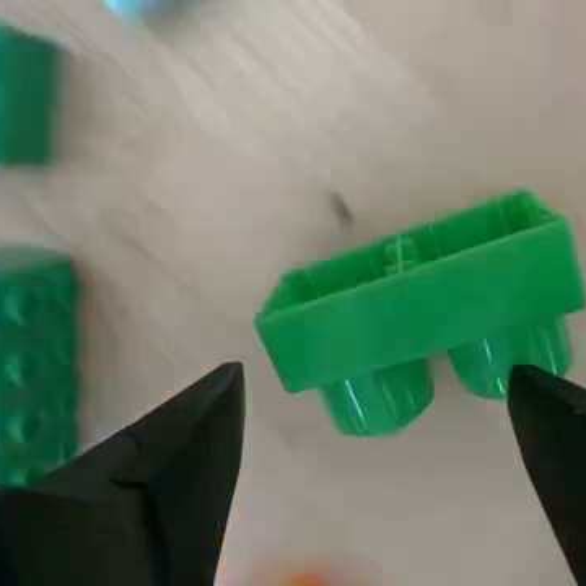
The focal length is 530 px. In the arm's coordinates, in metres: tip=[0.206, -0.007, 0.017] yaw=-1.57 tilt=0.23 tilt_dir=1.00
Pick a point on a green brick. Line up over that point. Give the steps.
Green brick: pixel (427, 332)
Where the gripper would land: (385, 378)
Gap right in the image ≈ 0.008 m
Gap up in the image ≈ 0.012 m
Image right, in the arm's axes = (cos(yaw), sin(yaw)) = (cos(-1.57), sin(-1.57)) = (0.001, -1.000)
Image up, in the arm's axes = (-sin(yaw), cos(yaw)) = (1.000, 0.001)
Move = gap right × image right + gap up × image up = 0.008 × (0.001, -1.000) + 0.012 × (1.000, 0.001) = (0.012, -0.008) m
Target = tip + move = (0.206, -0.007) + (0.012, -0.008) = (0.218, -0.015) m
Distance to move = √(0.012² + (-0.008)²) = 0.014 m
Lined up already (within 0.02 m)? 0.014 < 0.02, so yes
